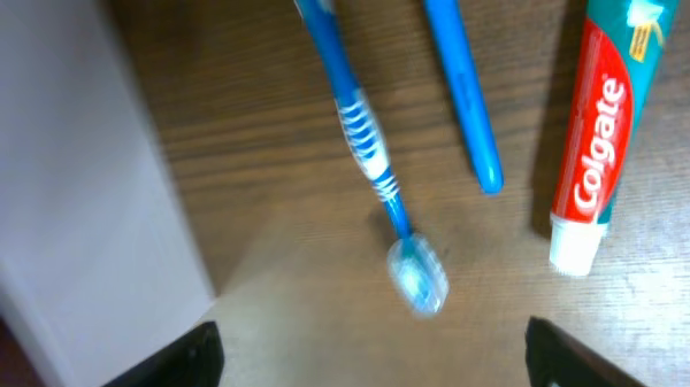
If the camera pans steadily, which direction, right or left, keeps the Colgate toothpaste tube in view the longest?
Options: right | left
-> right
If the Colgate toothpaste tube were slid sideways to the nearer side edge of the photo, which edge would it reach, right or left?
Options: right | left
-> right
